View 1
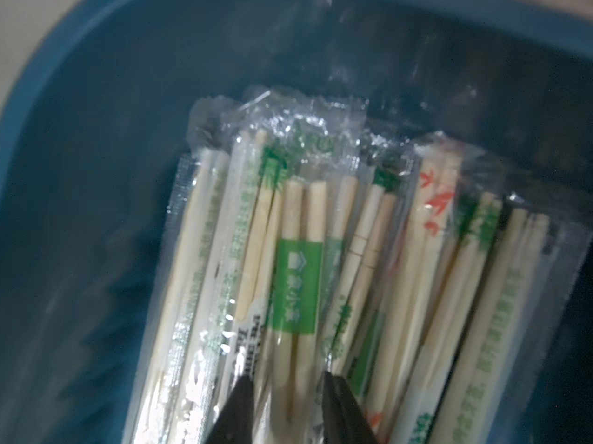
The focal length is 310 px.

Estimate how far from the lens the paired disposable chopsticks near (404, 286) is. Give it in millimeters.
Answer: Approximately 101 mm.
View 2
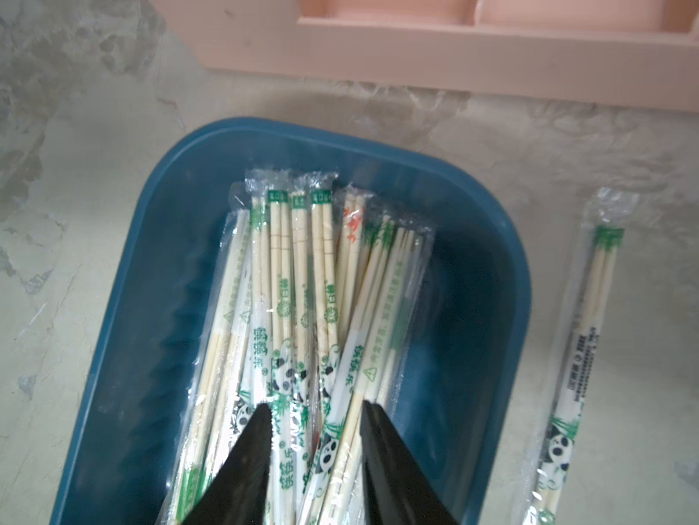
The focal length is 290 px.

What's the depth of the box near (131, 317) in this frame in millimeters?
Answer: Approximately 136 mm.
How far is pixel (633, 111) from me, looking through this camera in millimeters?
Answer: Approximately 179 mm.
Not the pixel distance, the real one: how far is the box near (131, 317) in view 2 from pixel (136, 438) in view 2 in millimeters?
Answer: Approximately 71 mm.
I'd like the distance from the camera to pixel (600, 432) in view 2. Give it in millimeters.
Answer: Approximately 168 mm.
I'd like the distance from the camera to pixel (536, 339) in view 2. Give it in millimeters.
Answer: Approximately 173 mm.
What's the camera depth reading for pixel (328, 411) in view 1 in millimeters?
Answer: Approximately 85 mm.
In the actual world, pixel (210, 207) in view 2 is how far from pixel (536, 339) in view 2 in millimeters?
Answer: Approximately 195 mm.
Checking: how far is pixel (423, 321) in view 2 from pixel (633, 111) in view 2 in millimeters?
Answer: Approximately 156 mm.
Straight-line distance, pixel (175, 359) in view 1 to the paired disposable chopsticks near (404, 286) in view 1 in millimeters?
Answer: Approximately 81 mm.
